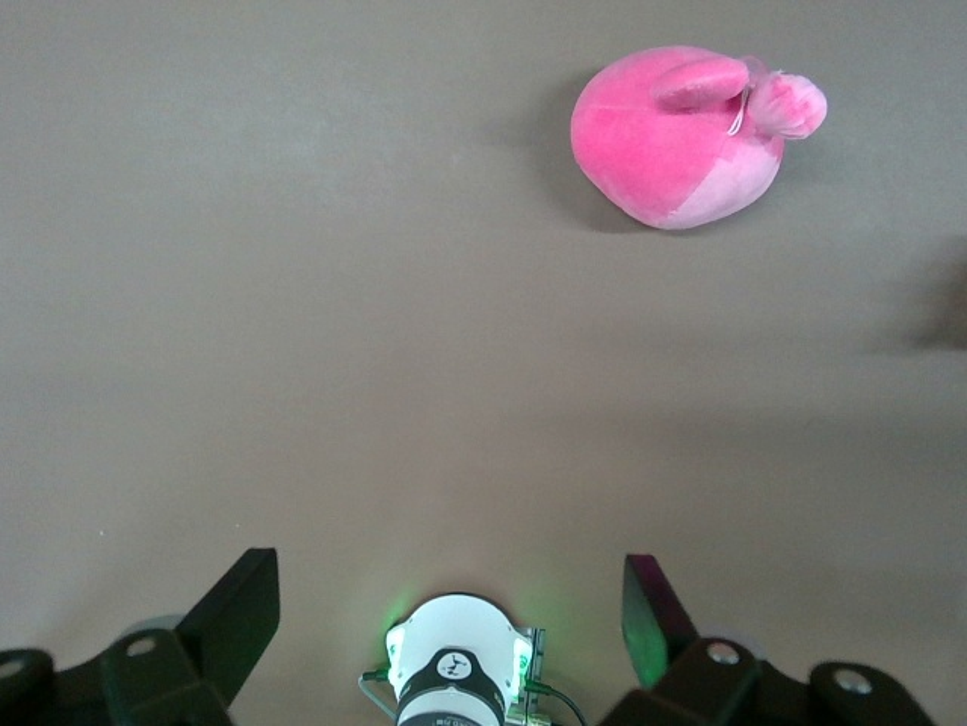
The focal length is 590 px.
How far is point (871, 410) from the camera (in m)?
0.632
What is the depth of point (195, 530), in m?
0.721
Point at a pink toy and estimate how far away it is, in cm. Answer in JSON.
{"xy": [680, 129], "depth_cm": 44.2}
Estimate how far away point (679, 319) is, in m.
0.621
